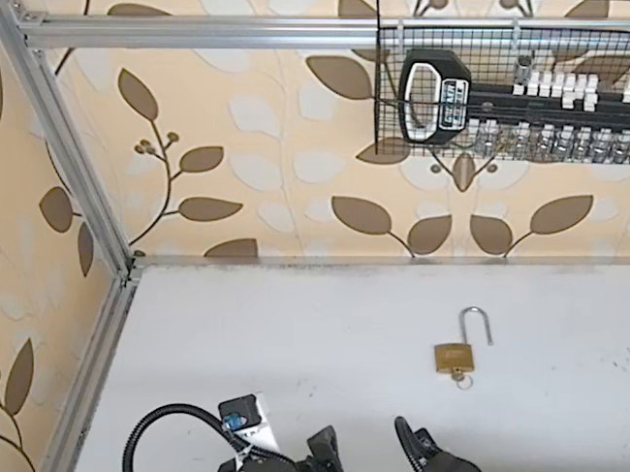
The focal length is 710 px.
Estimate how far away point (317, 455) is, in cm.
73.1
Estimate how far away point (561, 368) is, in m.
1.086
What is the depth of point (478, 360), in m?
1.102
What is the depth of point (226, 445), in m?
0.678
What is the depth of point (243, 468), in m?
0.610
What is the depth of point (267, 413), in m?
0.721
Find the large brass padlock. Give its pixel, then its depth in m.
(450, 355), 1.084 m
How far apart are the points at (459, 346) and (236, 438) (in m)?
0.501
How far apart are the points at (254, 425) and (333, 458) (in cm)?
9.3
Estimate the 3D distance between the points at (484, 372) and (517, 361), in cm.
5.4
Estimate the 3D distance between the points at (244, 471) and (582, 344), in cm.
65.6
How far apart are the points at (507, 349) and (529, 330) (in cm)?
5.3
